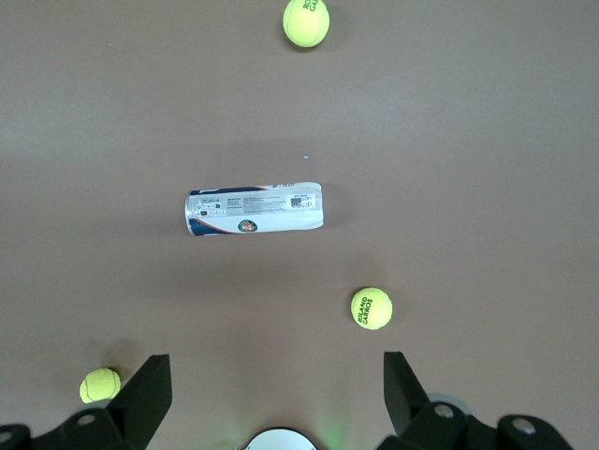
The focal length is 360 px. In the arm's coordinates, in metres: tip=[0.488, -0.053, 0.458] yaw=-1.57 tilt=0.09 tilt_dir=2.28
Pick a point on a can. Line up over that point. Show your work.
Can: at (290, 206)
Where the gripper would land: (310, 219)
Error right in the picture ≈ -0.029 m
Error up in the picture ≈ 0.021 m
Picture right, in the arm's axes = (cos(yaw), sin(yaw)) = (cos(-1.57), sin(-1.57)) = (0.001, -1.000)
Picture up, in the arm's axes = (-sin(yaw), cos(yaw)) = (1.000, 0.001)
Move = error right × picture right + error up × picture up = -0.029 × (0.001, -1.000) + 0.021 × (1.000, 0.001) = (0.021, 0.029) m
Goal = tip + move = (0.488, -0.053) + (0.021, 0.029) = (0.509, -0.024) m
Length of the move = √(0.021² + 0.029²) = 0.036 m
Already lined up (within 0.02 m)? 0.036 ≥ 0.02, so no
